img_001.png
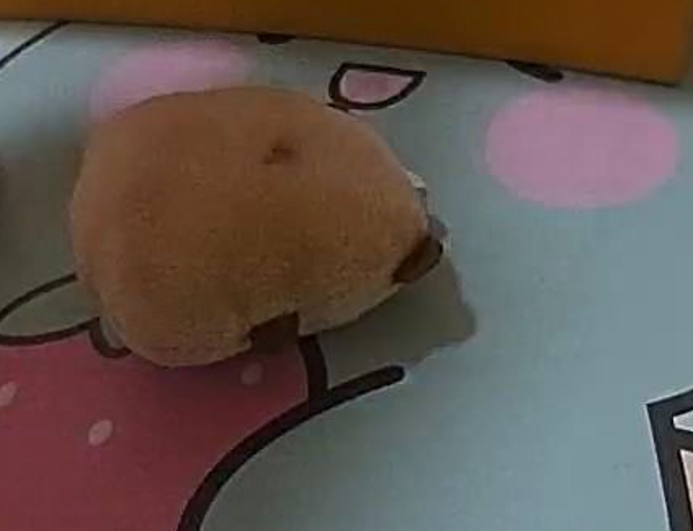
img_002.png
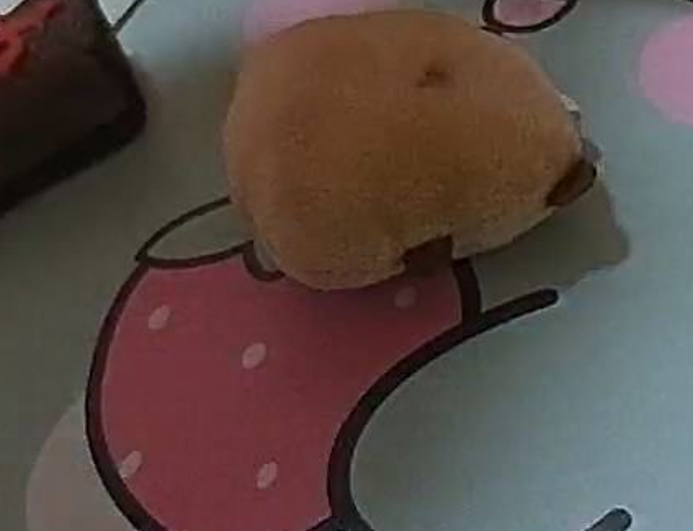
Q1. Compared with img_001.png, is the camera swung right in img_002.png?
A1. no

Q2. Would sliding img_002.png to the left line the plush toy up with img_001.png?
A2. yes

